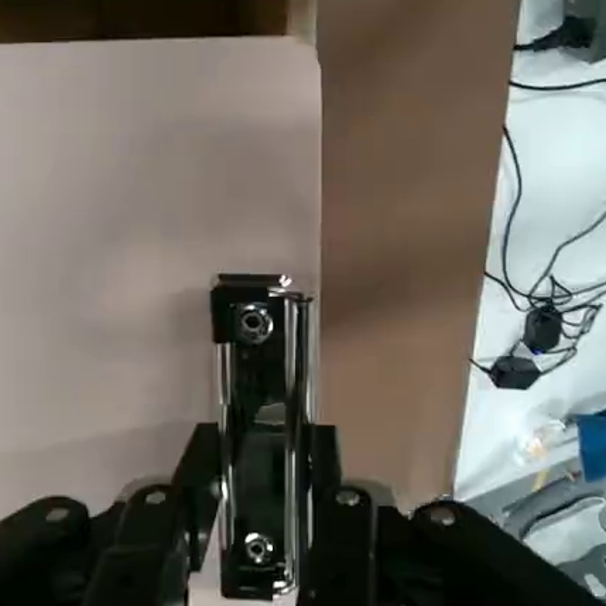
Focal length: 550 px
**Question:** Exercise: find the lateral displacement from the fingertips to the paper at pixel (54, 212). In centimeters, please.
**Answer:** The TCP must translate sideways to align with the paper at pixel (54, 212), by 5.7 cm to the left.

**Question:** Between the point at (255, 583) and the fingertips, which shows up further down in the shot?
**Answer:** In the shot, the point at (255, 583) appears further down.

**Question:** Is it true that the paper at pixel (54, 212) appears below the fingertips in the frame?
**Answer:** No.

